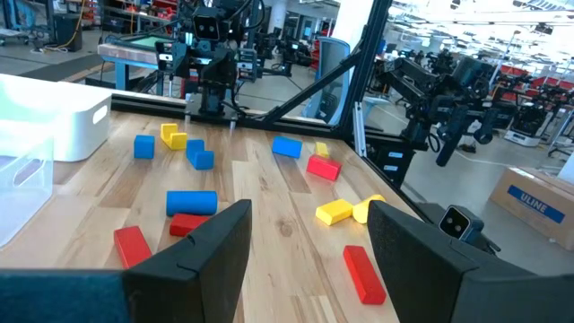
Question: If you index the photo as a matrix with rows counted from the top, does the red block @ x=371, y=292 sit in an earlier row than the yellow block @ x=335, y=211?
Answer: no

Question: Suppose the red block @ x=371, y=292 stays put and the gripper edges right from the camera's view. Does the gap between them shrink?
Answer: yes

